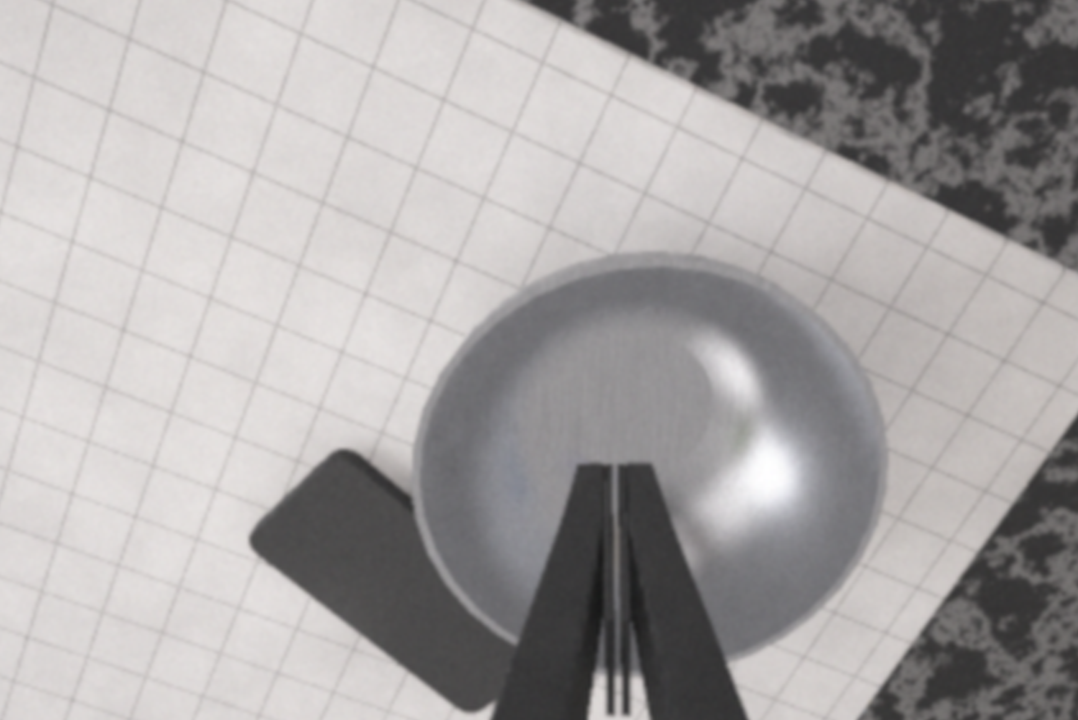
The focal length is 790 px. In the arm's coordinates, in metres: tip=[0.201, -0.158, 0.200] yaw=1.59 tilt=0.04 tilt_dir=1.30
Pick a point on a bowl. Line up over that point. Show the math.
Bowl: pixel (669, 398)
Where the gripper would land: (594, 271)
Gap right in the image ≈ 0.031 m
Gap up in the image ≈ -0.067 m
Image right, in the arm's axes = (cos(yaw), sin(yaw)) = (cos(1.59), sin(1.59)) = (-0.019, 1.000)
Image up, in the arm's axes = (-sin(yaw), cos(yaw)) = (-1.000, -0.019)
Move = gap right × image right + gap up × image up = 0.031 × (-0.019, 1.000) + (-0.067) × (-1.000, -0.019) = (0.066, 0.032) m
Goal = tip + move = (0.201, -0.158) + (0.066, 0.032) = (0.267, -0.126) m
Distance to move = √(0.066² + 0.032²) = 0.073 m
Lined up before the move (within 0.02 m)? 0.073 ≥ 0.02, so no
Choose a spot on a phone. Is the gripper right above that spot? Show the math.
Phone: pixel (380, 577)
Where the gripper would land: (594, 271)
Gap right in the image ≈ -0.100 m
Gap up in the image ≈ -0.149 m
Image right, in the arm's axes = (cos(yaw), sin(yaw)) = (cos(1.59), sin(1.59)) = (-0.019, 1.000)
Image up, in the arm's axes = (-sin(yaw), cos(yaw)) = (-1.000, -0.019)
Move = gap right × image right + gap up × image up = -0.100 × (-0.019, 1.000) + (-0.149) × (-1.000, -0.019) = (0.151, -0.097) m
Goal = tip + move = (0.201, -0.158) + (0.151, -0.097) = (0.352, -0.255) m
Distance to move = √(0.151² + (-0.097)²) = 0.179 m
Lined up (within 0.02 m)? 0.179 ≥ 0.02, so no
